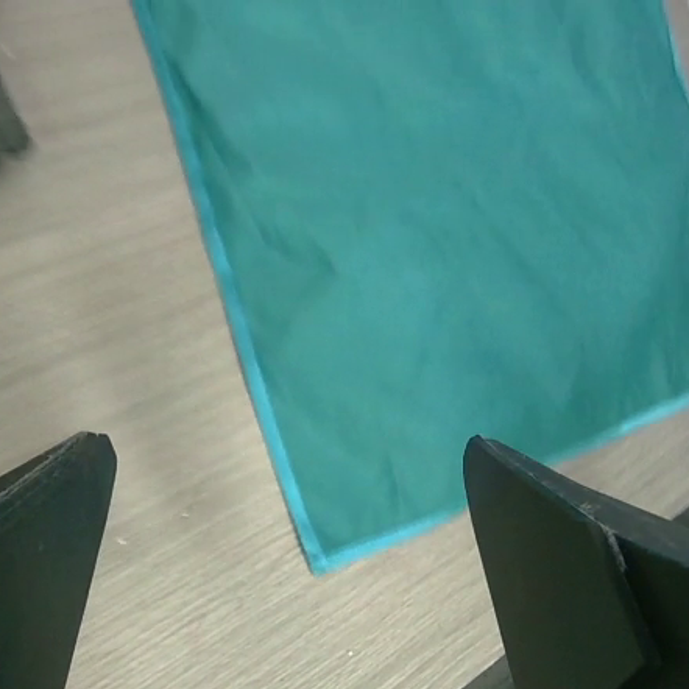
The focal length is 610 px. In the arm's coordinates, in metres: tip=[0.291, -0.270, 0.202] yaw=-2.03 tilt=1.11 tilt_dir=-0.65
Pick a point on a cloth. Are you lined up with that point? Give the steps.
Cloth: at (473, 234)
Going straight down, the gripper lands at: (165, 479)
Offset right in the picture ≈ 0.200 m
Offset up in the picture ≈ 0.167 m
Picture right, in the arm's axes = (cos(yaw), sin(yaw)) = (cos(-2.03), sin(-2.03)) = (-0.443, -0.896)
Picture up, in the arm's axes = (-sin(yaw), cos(yaw)) = (0.896, -0.443)
Move = offset right × picture right + offset up × picture up = 0.200 × (-0.443, -0.896) + 0.167 × (0.896, -0.443) = (0.061, -0.253) m
Target = tip + move = (0.291, -0.270) + (0.061, -0.253) = (0.352, -0.523) m
Distance to move = √(0.061² + (-0.253)²) = 0.260 m
Lined up (within 0.02 m)? 0.260 ≥ 0.02, so no
